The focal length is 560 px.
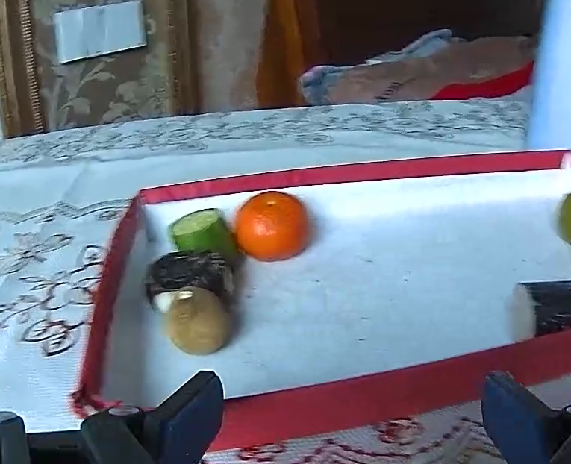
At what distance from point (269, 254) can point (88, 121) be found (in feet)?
2.55

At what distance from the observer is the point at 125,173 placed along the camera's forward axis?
48.0 cm

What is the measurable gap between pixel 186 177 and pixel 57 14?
606 mm

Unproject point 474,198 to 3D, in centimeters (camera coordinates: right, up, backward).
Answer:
(13.2, 2.4, -37.7)

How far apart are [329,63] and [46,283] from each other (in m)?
1.08

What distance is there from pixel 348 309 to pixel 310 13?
108.5 cm

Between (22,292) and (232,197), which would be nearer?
(22,292)

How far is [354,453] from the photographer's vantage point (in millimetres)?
193

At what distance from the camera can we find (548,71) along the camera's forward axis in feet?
1.41

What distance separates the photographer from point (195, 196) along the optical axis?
1.141ft

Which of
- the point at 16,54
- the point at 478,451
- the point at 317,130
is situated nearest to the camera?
the point at 478,451

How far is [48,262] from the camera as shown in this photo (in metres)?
0.34

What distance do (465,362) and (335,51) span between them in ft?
3.92

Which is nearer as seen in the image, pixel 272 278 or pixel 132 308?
pixel 132 308

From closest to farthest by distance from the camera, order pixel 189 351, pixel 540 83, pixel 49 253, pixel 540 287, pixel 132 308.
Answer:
pixel 540 287 < pixel 189 351 < pixel 132 308 < pixel 49 253 < pixel 540 83

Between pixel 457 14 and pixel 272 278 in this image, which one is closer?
pixel 272 278

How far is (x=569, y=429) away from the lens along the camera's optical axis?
91 mm

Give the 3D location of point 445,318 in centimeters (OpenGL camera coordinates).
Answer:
(7.7, -4.2, -26.2)

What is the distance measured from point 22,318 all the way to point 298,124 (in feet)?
1.27

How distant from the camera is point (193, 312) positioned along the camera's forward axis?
0.24 m

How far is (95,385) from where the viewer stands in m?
0.19

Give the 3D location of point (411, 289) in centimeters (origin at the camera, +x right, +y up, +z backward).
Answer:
(6.6, -3.0, -28.8)

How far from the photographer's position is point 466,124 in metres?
0.59
